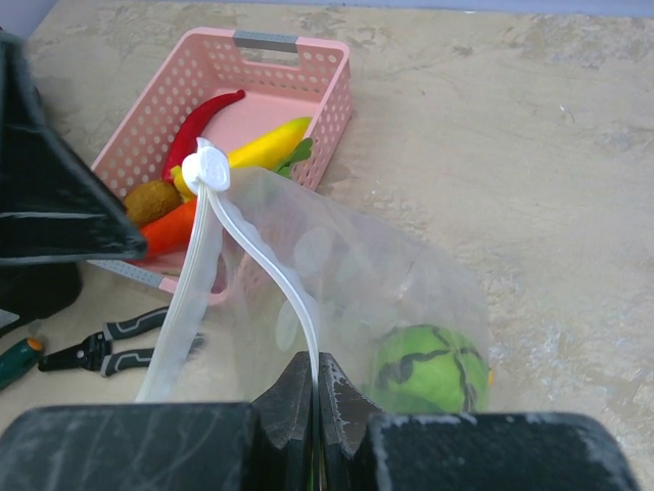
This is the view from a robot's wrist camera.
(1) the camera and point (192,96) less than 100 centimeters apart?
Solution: Yep.
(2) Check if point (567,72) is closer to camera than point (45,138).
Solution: Nope.
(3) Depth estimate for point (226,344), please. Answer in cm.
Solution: 41.8 centimeters.
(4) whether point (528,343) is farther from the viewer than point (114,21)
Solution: Nope.
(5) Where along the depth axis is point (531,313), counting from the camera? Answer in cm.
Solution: 37.9 centimeters.
